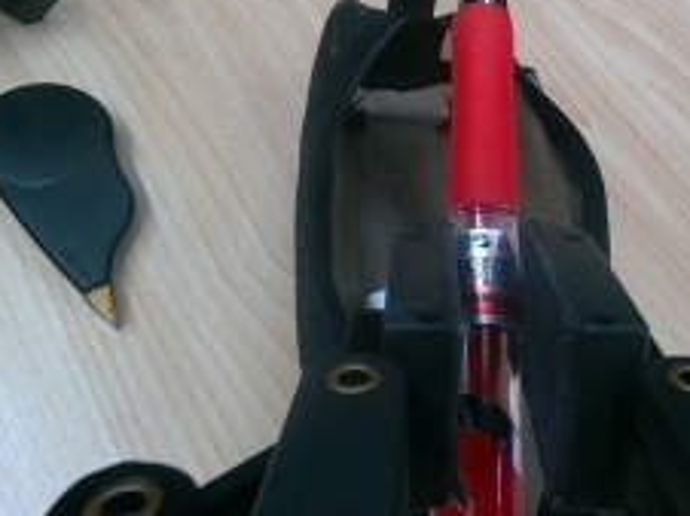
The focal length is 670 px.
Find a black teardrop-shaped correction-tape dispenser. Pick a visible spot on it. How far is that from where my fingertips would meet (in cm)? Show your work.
Where the fingertips would meet: pixel (472, 285), depth ≈ 11.2 cm
Black teardrop-shaped correction-tape dispenser: pixel (41, 135), depth ≈ 24.2 cm
Ahead = object depth - fingertip depth = 24.2 - 11.2 = 13.0 cm
Right of the fingertips ≈ -14.8 cm
Down from the fingertips ≈ -4.7 cm
Distance = sqrt(ahead^2 + right^2 + down^2) = sqrt(13.0^2 + (-14.8)^2 + (-4.7)^2) = 20.3 cm
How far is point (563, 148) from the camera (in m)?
0.198
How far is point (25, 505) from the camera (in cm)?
19.5
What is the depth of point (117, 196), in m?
0.237
